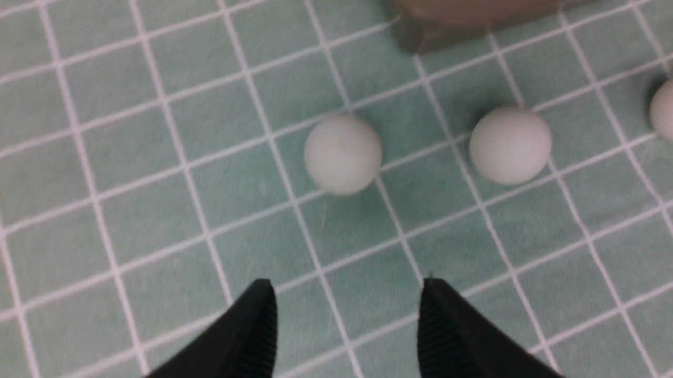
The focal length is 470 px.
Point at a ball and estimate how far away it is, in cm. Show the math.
Pixel: (510, 140)
Opposite edges: (475, 127), (545, 162)
Span in the image = √((545 - 475)² + (162 - 127)²) = 78 px
Real span ≈ 4.0 cm
Depth = focal length × real span / span in the image = 470 × 4.0 / 78 = 24.1 cm
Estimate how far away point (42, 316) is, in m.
0.234
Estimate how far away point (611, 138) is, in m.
0.295
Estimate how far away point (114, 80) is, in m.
0.270
